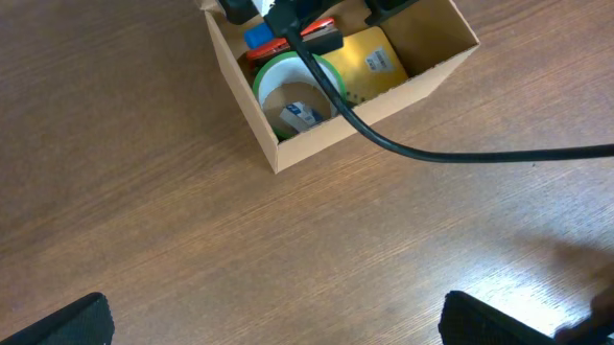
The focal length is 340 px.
The three-part move needed to put the fingertips on the tape roll is 0.3 cm to the right, 2.8 cm up and 29.2 cm forward.
The axial distance from the jaws to the yellow notepad is 31.2 cm.
For the jaws to point directly at the yellow notepad, the camera frame direction is up.
In the left-right direction, the yellow notepad is displaced from the claw by 9.2 cm to the right.
